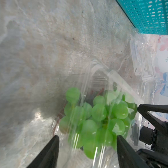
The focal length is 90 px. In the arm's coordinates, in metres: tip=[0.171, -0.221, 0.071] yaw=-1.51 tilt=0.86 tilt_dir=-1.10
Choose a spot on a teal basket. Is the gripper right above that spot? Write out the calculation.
Teal basket: at (159, 17)
Where the gripper would land: (58, 118)
Gap right in the picture ~ 0.207 m
Gap up in the picture ~ 0.170 m
Picture right, in the arm's axes = (cos(yaw), sin(yaw)) = (cos(-1.51), sin(-1.51)) = (0.061, -0.998)
Picture up, in the arm's axes = (-sin(yaw), cos(yaw)) = (0.998, 0.061)
Move = gap right * picture right + gap up * picture up = 0.207 * (0.061, -0.998) + 0.170 * (0.998, 0.061) = (0.182, -0.196) m
Target = tip + move = (0.171, -0.221) + (0.182, -0.196) = (0.353, -0.417) m
Length of the move = sqrt(0.182**2 + (-0.196)**2) = 0.267 m
Lined up (within 0.02 m)? 0.267 >= 0.02, so no
